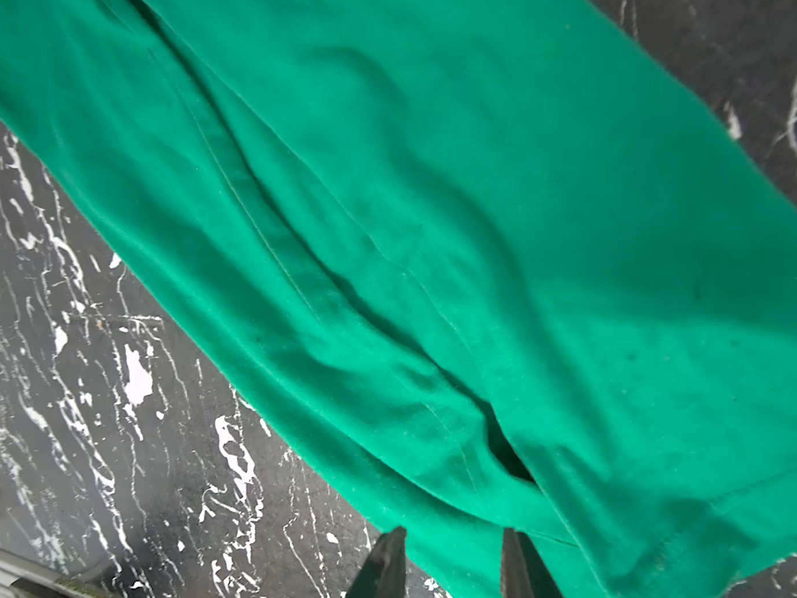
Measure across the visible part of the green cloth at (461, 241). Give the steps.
True size ≈ 21.9 cm
Endpoints: (270, 423), (651, 62)
Size in pixels = √((651 − 270)² + (423 − 62)²) = 525 px
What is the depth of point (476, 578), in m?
0.20
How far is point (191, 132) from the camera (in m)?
0.17
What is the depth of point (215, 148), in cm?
16.4
